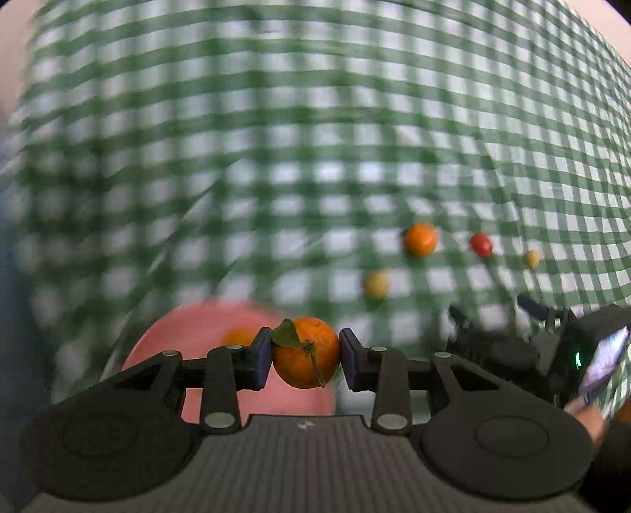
The segment joining the pink plate seen at (205, 336) and the leafy mandarin seen at (306, 352) has a length of 18.2 cm.
The range from the camera to the pink plate seen at (205, 336) is 26.8 cm.
From the lens, the leafy mandarin seen at (306, 352) is about 11.9 cm away.
Measured in 3D, the distance from the spot at (338, 302) to the checked cloth seen at (237, 158) is 24.5 cm.
